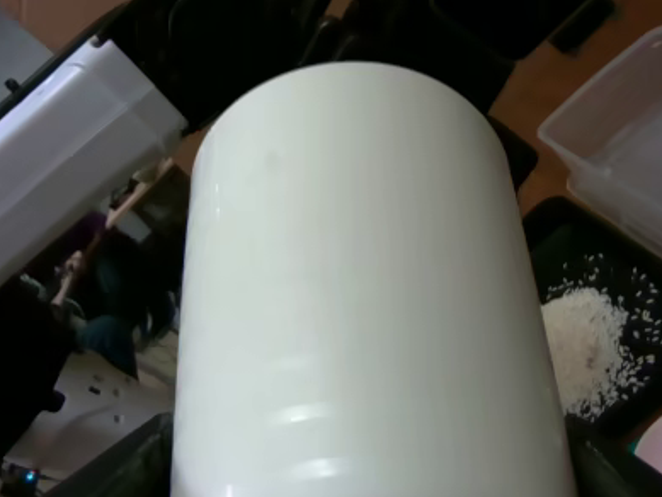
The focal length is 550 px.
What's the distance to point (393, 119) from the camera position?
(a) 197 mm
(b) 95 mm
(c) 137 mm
(b)

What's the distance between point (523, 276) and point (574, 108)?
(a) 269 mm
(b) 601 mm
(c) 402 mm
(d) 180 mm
(b)

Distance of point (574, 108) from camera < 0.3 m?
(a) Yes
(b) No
(b)

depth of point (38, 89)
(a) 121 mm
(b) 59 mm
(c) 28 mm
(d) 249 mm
(d)

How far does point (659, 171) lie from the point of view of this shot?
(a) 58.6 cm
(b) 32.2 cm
(a)

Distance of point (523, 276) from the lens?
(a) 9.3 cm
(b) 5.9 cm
(a)

